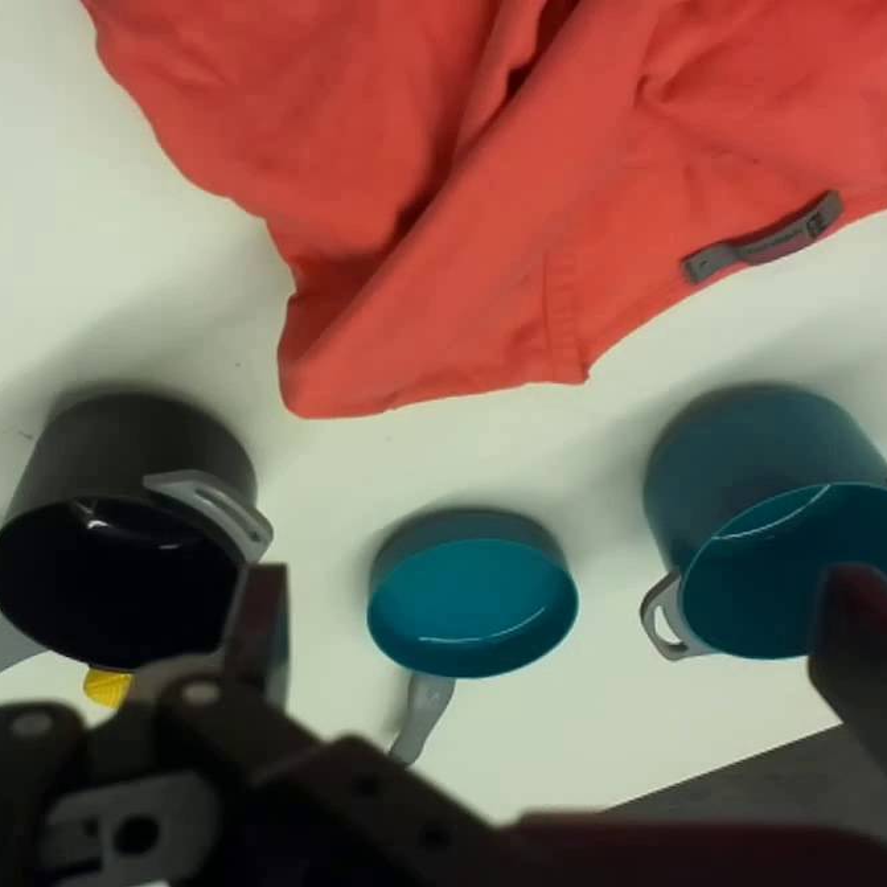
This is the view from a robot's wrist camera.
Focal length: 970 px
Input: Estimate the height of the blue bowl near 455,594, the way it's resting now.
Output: around 0.9 in
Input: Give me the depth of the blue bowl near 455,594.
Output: around 21.7 in
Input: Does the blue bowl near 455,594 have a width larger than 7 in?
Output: no
